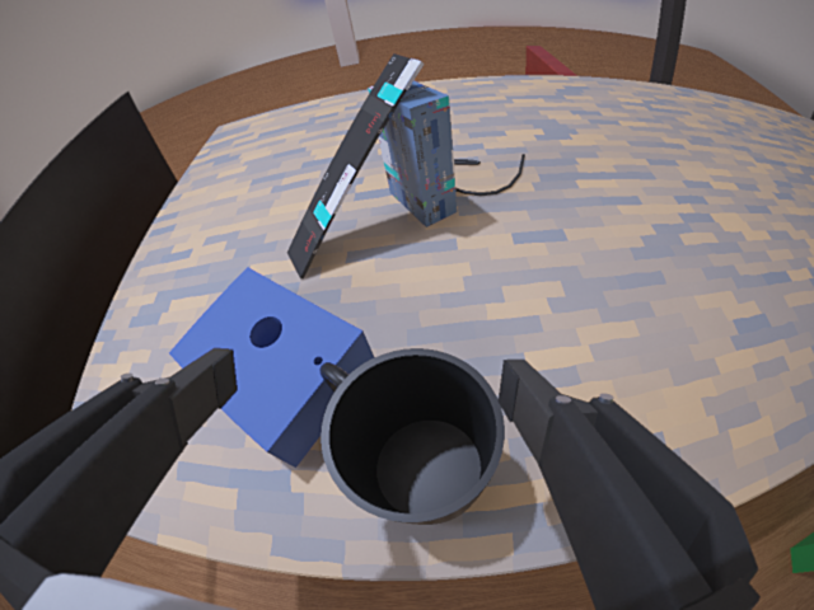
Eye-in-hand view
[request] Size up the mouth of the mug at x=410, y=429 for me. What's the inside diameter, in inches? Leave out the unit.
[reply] 3.2
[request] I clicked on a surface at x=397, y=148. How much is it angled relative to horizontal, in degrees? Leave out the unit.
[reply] 90
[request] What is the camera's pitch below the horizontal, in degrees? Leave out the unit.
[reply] 53
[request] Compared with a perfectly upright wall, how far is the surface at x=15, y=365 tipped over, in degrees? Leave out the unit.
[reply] 0
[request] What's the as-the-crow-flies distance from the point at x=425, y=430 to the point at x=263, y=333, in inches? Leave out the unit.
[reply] 6.3
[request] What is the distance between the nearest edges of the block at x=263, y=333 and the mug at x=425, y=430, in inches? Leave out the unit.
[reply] 0.2
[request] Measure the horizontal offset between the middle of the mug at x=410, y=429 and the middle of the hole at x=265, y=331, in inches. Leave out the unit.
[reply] 6.3
